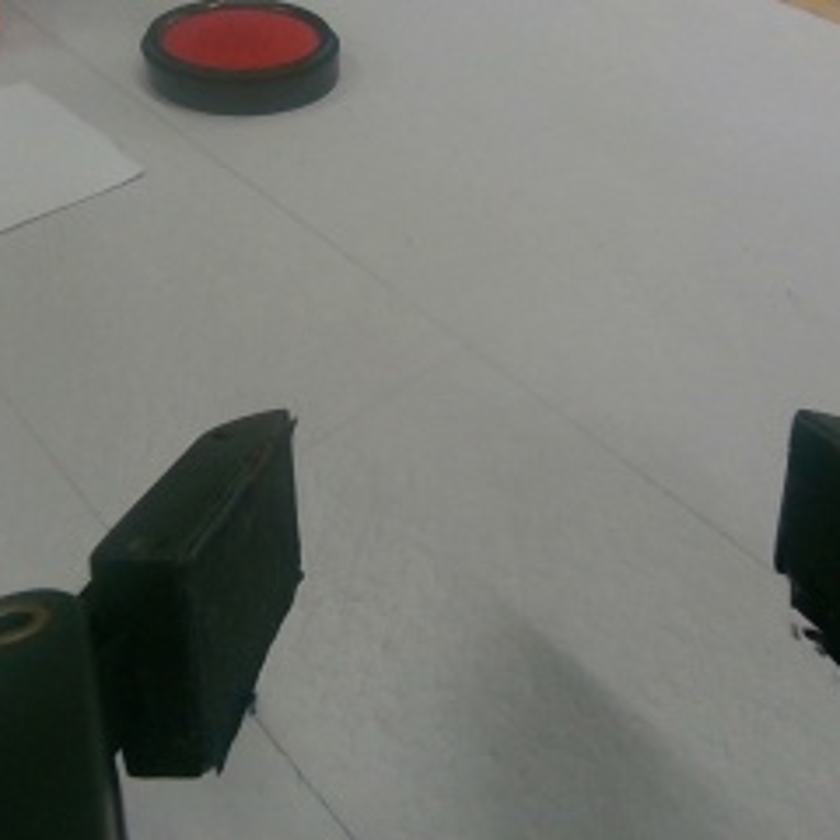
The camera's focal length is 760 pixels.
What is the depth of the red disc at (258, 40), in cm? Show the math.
Real size ~ 5.5 cm
Endpoints: (162, 40), (320, 40)
Size in pixels = 320 - 162 = 158 px
Depth = focal length * real size / size in pixels = 760 * 5.5 / 158 = 26.5 cm
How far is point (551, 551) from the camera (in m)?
0.15
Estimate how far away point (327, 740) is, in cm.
12.6
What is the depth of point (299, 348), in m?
0.19
